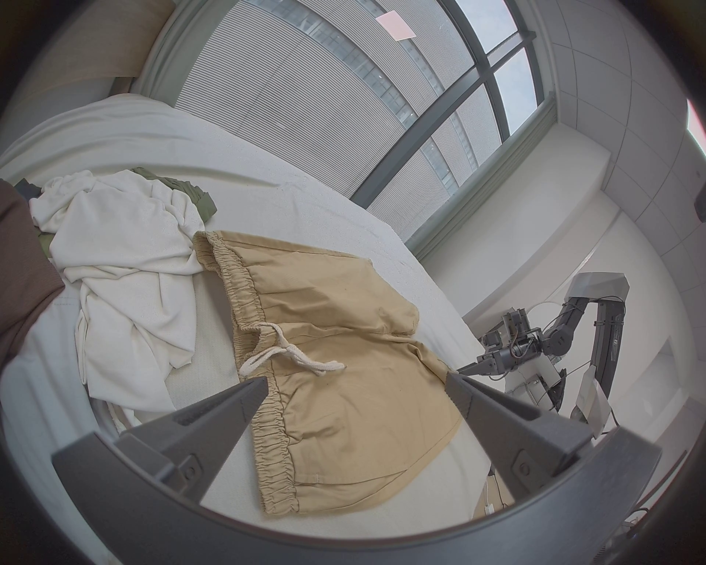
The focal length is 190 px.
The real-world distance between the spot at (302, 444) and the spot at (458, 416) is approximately 14 in.
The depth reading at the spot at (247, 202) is 14 in.
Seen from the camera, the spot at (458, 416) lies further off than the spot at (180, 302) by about 7 in.
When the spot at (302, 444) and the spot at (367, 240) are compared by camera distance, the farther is the spot at (367, 240).
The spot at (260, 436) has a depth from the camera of 5 in.
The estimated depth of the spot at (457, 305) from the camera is 71 in.
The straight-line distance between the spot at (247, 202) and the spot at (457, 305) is 79 in.
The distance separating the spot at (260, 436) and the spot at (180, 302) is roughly 5 in.
